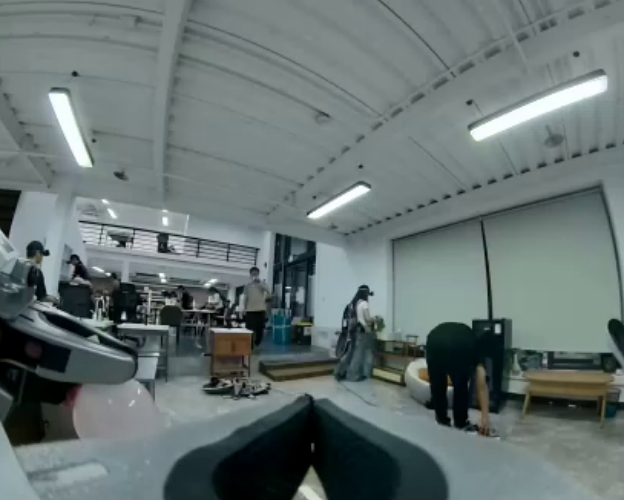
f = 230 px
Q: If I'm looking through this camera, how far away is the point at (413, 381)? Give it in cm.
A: 259.6 centimetres
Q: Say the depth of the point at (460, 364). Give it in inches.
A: 64.1 inches
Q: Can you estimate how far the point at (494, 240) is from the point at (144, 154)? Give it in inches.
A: 201.1 inches
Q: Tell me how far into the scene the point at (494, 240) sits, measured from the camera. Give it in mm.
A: 3080 millimetres
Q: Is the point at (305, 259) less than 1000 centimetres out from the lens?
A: yep
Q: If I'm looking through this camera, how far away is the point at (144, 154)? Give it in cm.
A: 261.3 centimetres
